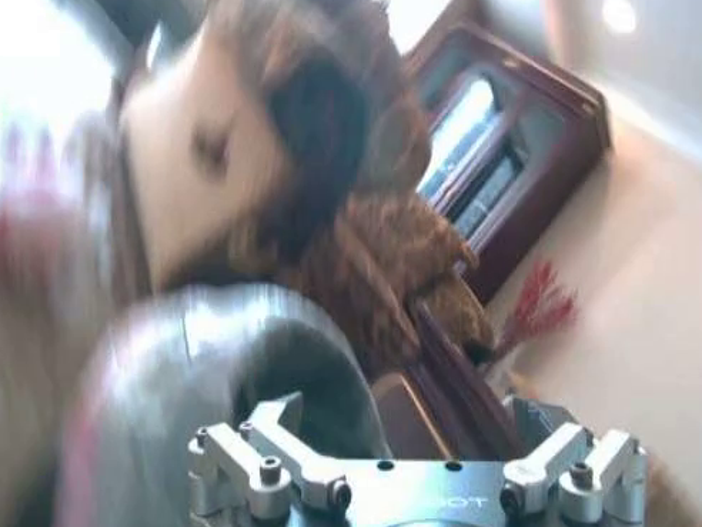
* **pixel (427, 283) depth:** 163.9 centimetres
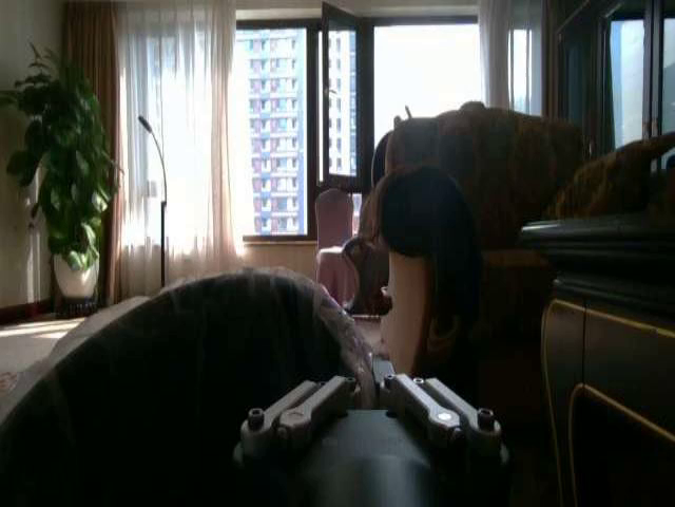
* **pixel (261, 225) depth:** 376.7 centimetres
